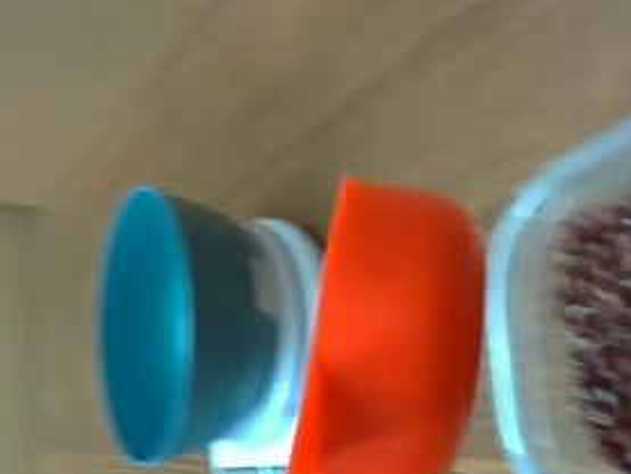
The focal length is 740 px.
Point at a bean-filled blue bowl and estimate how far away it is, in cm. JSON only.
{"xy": [151, 349], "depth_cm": 52.6}
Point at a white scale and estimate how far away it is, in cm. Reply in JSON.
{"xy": [251, 452], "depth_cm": 49.2}
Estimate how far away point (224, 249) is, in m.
0.41
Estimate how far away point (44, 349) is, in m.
1.11
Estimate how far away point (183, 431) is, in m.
0.40
